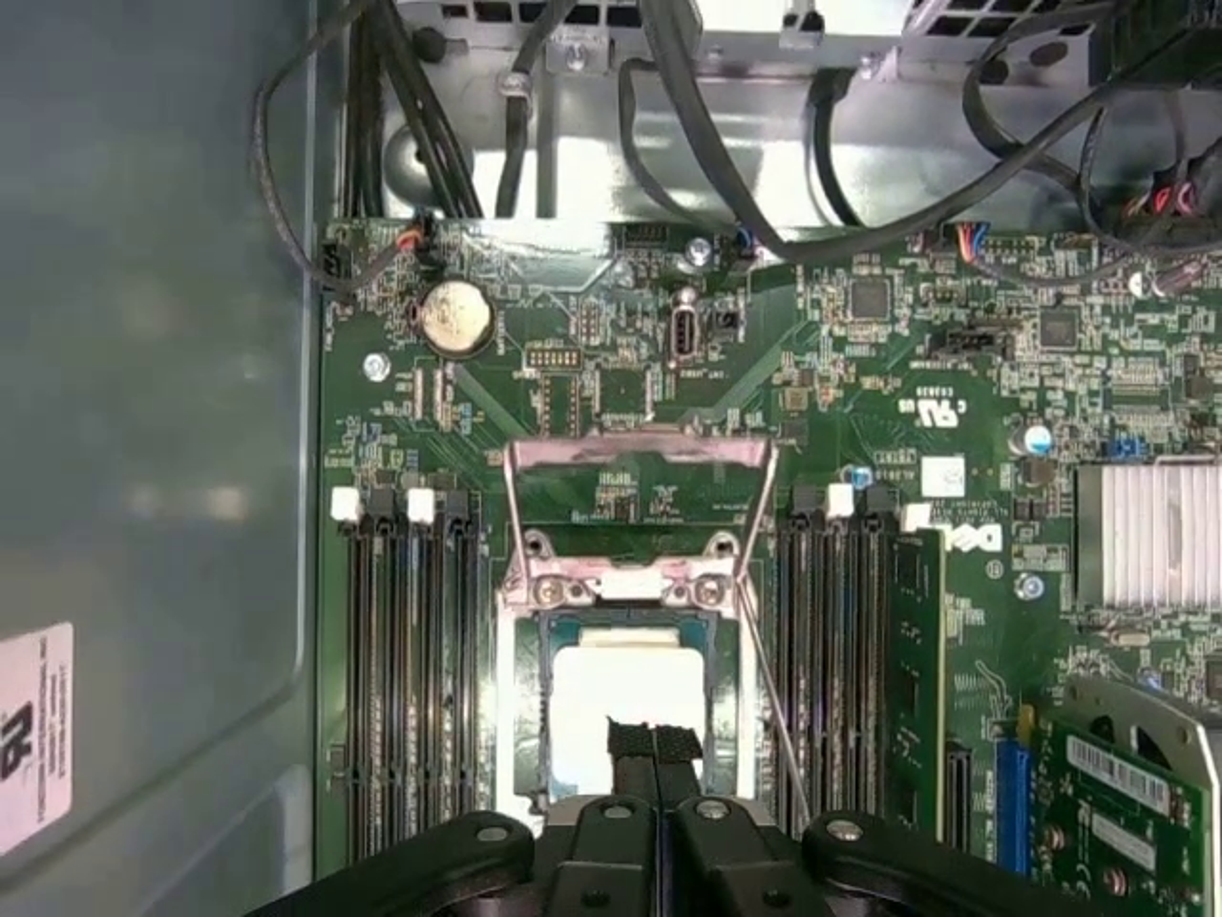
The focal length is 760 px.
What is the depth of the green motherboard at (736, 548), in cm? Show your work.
True size ~ 22.8 cm
Opposite edges: (319, 548), (1079, 548)
Size in the image = 1079 - 319 = 760 px
Distance from the camera = focal length * true size / size in the image = 760 * 22.8 / 760 = 22.8 cm
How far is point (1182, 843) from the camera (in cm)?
16.2
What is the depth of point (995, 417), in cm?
22.8
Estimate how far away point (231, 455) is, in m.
0.173
